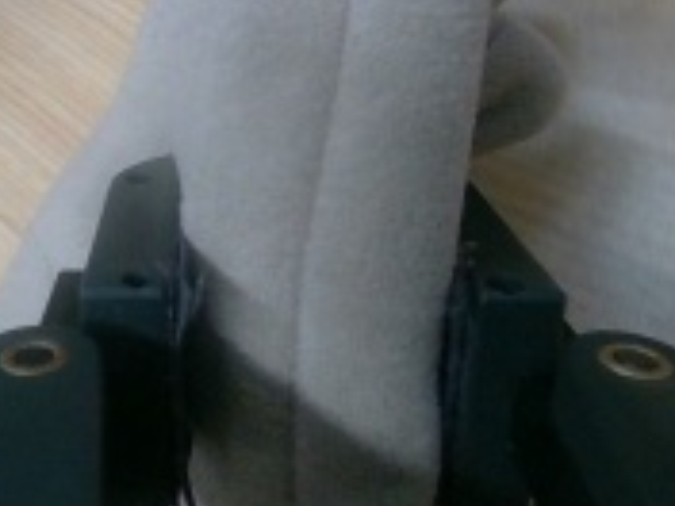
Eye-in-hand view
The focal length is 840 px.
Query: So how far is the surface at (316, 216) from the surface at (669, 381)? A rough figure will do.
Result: approx. 3 cm
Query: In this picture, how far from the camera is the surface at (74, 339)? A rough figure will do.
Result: approx. 7 cm
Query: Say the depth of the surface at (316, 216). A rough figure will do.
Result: approx. 8 cm
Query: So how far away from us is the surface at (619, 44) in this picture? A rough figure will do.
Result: approx. 15 cm
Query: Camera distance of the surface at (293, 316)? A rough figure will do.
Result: approx. 8 cm
